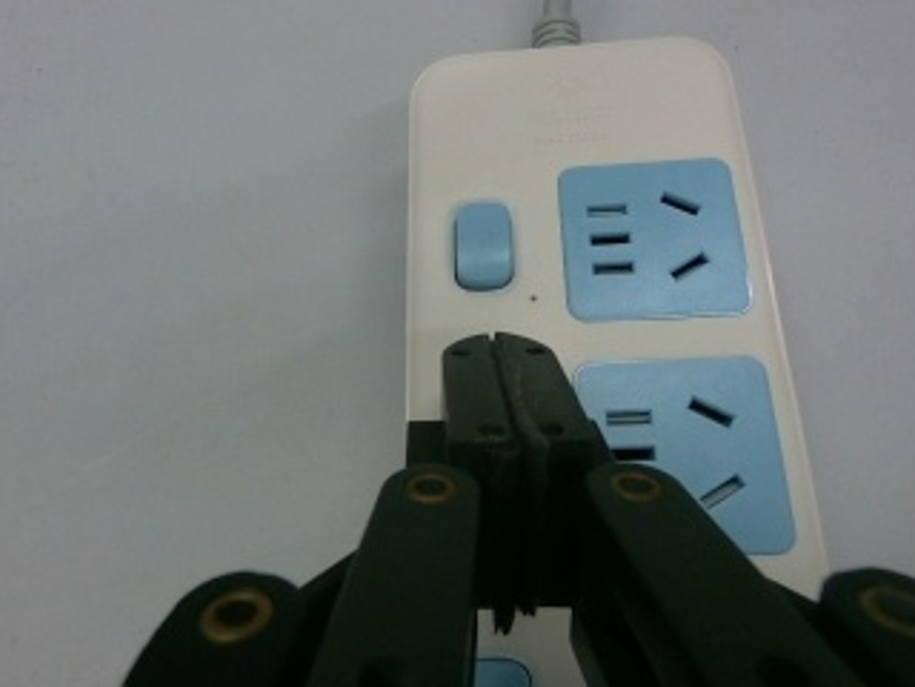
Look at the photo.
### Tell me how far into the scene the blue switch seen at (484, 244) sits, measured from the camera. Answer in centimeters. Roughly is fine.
12 cm.

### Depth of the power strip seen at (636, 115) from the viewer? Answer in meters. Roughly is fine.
0.13 m.

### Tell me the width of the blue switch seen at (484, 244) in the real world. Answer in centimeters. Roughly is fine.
1 cm.

